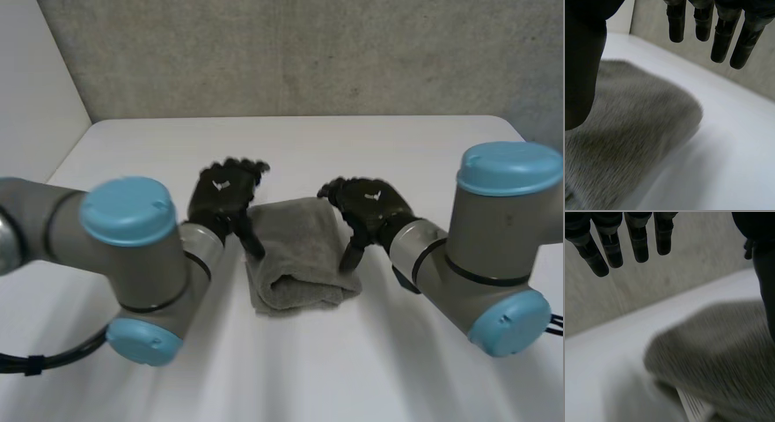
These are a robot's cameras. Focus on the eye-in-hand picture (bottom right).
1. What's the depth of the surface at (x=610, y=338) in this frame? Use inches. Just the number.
20.2
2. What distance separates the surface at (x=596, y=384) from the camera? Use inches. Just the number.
12.9
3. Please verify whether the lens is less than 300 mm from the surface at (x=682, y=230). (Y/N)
N
